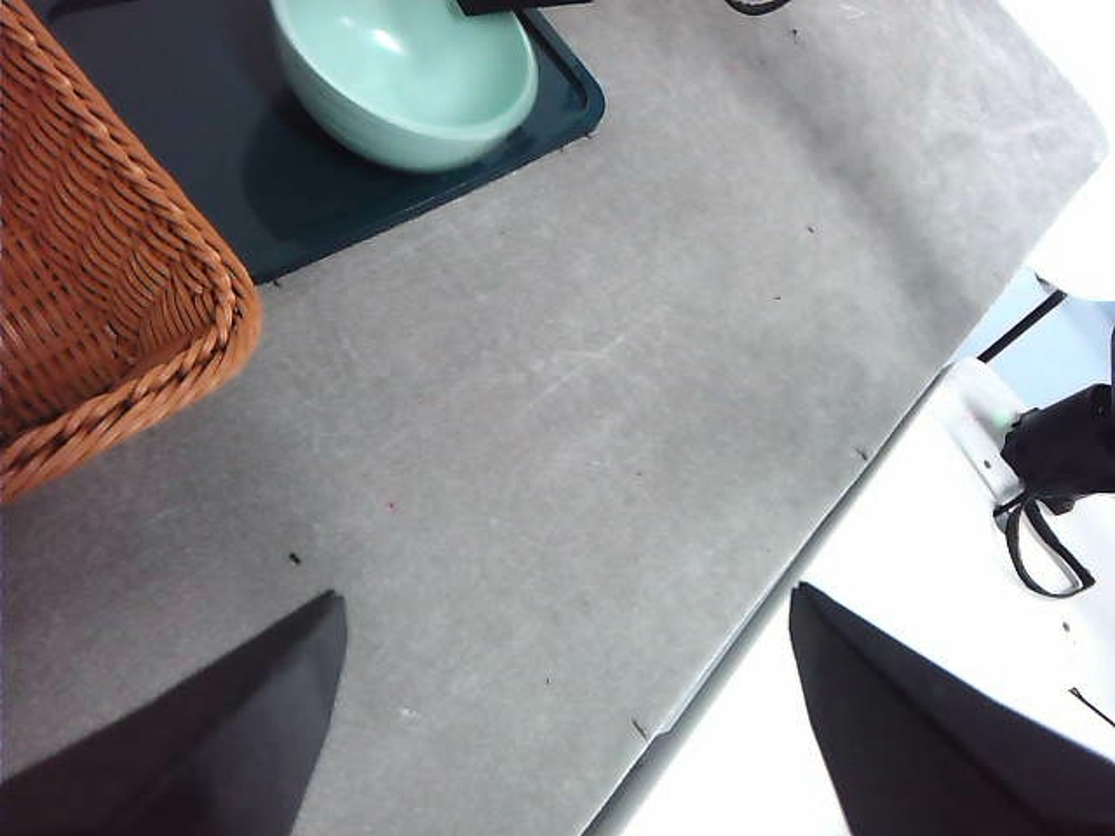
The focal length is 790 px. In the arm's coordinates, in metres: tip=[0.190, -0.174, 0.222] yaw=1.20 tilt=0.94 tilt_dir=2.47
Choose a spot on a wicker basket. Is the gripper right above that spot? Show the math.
Wicker basket: at (129, 305)
Going straight down, the gripper lands at: (366, 763)
Offset right in the image ≈ -0.110 m
Offset up in the image ≈ 0.148 m
Image right, in the arm's axes = (cos(yaw), sin(yaw)) = (cos(1.20), sin(1.20)) = (0.362, 0.932)
Image up, in the arm's axes = (-sin(yaw), cos(yaw)) = (-0.932, 0.362)
Move = offset right · image right + offset up · image up = -0.110 · (0.362, 0.932) + 0.148 · (-0.932, 0.362) = (-0.178, -0.049) m
New position = tip + move = (0.190, -0.174) + (-0.178, -0.049) = (0.012, -0.223) m
Distance to move = √((-0.178)² + (-0.049)²) = 0.185 m
Lined up (within 0.02 m)? 0.185 ≥ 0.02, so no
